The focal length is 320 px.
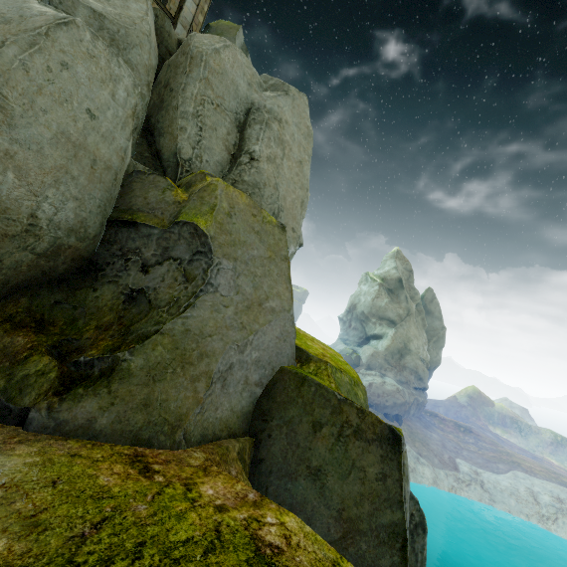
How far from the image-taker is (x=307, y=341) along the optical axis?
441 inches

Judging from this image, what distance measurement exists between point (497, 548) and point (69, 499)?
1558 inches

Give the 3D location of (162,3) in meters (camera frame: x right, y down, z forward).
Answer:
(-5.91, -13.72, 15.03)

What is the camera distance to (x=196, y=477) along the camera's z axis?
16.8ft

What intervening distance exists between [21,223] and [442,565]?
3700 centimetres

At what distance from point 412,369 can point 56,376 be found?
51587mm

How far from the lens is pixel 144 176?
28.7 feet

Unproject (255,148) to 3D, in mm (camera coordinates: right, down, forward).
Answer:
(-1164, -5580, 12898)

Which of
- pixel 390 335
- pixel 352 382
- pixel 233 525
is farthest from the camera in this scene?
pixel 390 335

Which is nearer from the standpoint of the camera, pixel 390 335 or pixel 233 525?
pixel 233 525

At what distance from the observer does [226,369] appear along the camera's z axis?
24.1 ft

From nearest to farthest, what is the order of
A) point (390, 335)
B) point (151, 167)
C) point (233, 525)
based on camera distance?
point (233, 525) < point (151, 167) < point (390, 335)

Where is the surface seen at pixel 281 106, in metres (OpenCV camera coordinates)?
(-0.11, -8.36, 14.68)

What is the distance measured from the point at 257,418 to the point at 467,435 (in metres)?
55.4

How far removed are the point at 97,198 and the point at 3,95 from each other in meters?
2.40

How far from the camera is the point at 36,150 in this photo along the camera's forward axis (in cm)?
596

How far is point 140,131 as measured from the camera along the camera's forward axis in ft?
37.2

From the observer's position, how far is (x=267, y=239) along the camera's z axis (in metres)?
9.47

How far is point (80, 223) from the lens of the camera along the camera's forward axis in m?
7.07

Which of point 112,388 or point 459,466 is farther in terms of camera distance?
point 459,466

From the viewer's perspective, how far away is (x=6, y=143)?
18.2ft

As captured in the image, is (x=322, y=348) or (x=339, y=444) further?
(x=322, y=348)

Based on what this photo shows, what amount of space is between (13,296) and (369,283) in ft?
191
